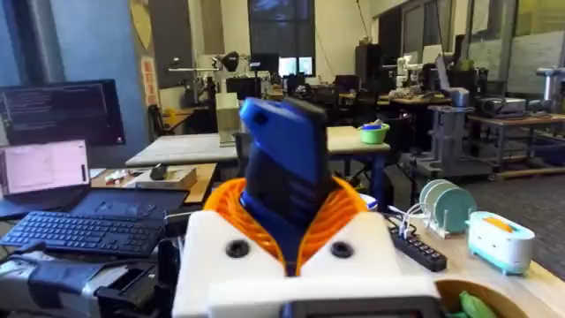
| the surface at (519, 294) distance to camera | 0.56 m |
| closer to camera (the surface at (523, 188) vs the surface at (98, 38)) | the surface at (98, 38) |
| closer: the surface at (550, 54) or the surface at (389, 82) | the surface at (550, 54) |
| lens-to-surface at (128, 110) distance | 2.26 m |
